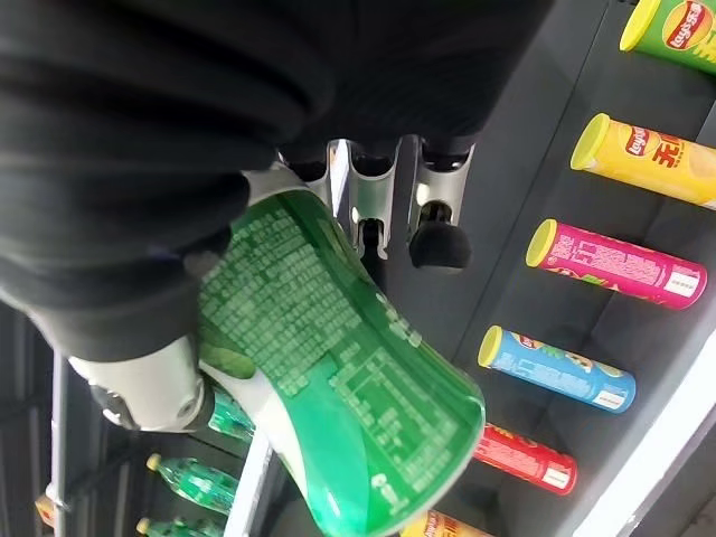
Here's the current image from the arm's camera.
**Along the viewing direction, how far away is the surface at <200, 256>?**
6 cm

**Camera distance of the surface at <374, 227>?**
15 cm

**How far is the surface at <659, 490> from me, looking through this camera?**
42 cm

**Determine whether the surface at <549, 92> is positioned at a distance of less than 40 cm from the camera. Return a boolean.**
False

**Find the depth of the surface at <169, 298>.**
6 cm

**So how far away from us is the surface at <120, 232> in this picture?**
5 cm

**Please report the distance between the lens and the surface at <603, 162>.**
42 cm

